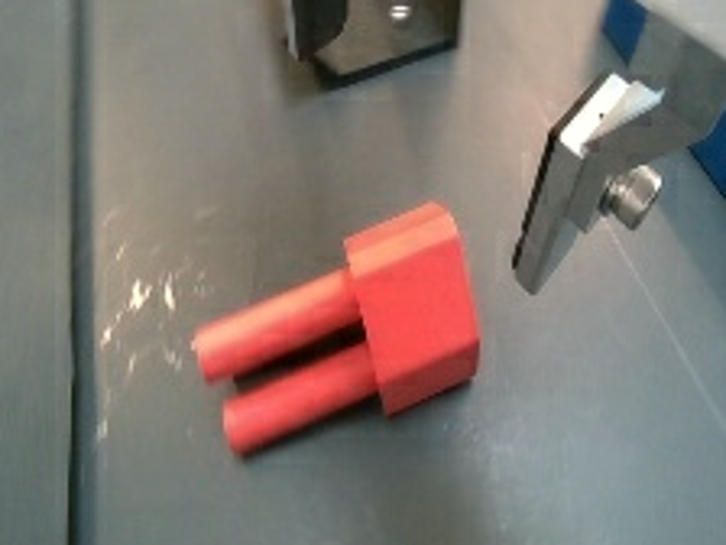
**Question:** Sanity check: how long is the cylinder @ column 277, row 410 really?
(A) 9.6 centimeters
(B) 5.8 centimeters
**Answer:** B

